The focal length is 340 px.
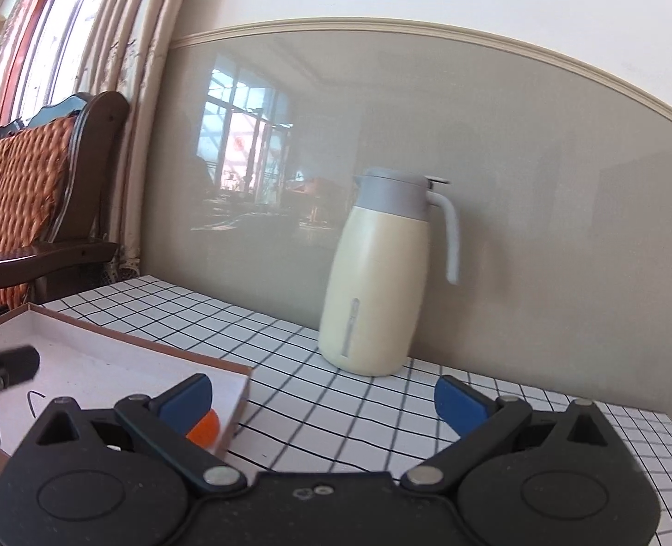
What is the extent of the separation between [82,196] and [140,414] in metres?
0.73

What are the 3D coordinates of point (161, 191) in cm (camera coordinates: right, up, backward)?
(-39.2, 19.1, -69.8)

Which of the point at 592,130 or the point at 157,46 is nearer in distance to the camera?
the point at 592,130

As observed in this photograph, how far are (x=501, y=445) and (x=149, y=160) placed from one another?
0.85 meters

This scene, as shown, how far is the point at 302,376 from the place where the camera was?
1.416 ft

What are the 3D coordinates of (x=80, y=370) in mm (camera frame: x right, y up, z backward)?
(-296, -108, -308)

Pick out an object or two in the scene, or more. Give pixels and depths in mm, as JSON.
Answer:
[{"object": "orange fruit", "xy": [206, 431], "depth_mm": 255}, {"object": "tray", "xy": [148, 348], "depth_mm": 337}]

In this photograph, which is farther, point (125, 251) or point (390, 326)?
point (125, 251)

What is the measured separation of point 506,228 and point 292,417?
1.402ft

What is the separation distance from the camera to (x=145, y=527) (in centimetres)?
3.6

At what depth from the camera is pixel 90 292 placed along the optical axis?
0.53 meters

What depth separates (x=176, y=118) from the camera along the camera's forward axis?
0.66m

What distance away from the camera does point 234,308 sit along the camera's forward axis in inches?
24.01

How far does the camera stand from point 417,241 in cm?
43.5

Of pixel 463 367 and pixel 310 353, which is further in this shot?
pixel 463 367

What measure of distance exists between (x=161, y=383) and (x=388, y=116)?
20.54 inches

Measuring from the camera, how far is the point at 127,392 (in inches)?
11.91

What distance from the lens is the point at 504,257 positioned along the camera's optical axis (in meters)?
0.52
